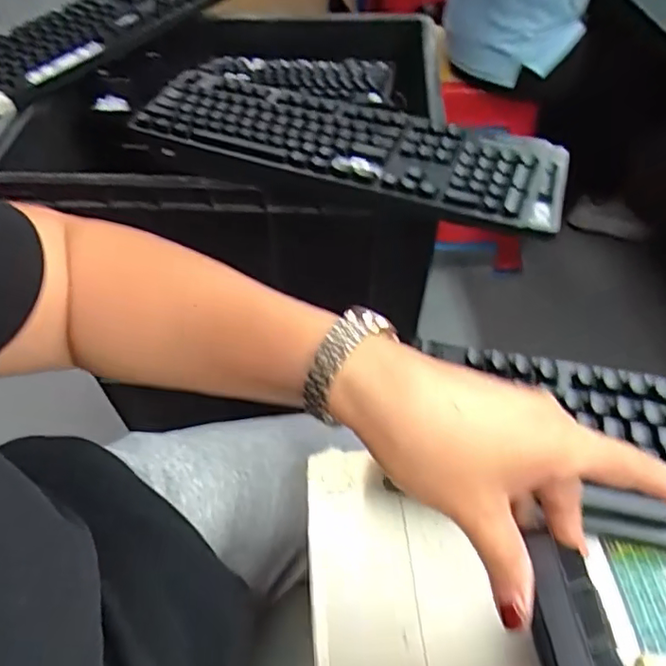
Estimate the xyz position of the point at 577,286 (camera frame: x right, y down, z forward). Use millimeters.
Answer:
(796, -153, 1884)

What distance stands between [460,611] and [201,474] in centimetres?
24.3

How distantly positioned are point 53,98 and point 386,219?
0.480 m

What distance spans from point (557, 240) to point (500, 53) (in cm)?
76.7

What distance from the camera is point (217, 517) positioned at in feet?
1.686

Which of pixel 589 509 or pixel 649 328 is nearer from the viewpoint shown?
pixel 589 509

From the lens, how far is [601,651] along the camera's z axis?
0.247 m

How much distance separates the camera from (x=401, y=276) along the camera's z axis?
0.674 meters

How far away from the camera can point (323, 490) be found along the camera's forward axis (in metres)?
0.435

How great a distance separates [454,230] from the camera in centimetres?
139.7

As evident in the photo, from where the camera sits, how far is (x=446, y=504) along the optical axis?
25.5 cm

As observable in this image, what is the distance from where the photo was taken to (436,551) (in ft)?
1.376

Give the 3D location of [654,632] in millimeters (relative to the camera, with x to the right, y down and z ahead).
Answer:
(204, 191, 368)

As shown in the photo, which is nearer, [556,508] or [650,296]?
[556,508]

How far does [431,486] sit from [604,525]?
0.213 metres

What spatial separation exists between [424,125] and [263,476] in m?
0.405

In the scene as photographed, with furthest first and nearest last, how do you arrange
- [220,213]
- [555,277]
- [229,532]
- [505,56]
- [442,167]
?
[555,277] → [505,56] → [220,213] → [442,167] → [229,532]

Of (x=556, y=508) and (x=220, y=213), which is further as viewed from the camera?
(x=220, y=213)

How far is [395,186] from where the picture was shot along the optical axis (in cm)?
57.7

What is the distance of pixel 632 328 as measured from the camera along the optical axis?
201.1 centimetres

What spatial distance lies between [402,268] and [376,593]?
1.171ft

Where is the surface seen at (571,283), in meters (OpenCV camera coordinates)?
(0.776, -0.161, 1.878)

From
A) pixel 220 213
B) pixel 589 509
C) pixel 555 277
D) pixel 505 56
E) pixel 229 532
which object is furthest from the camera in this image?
pixel 555 277
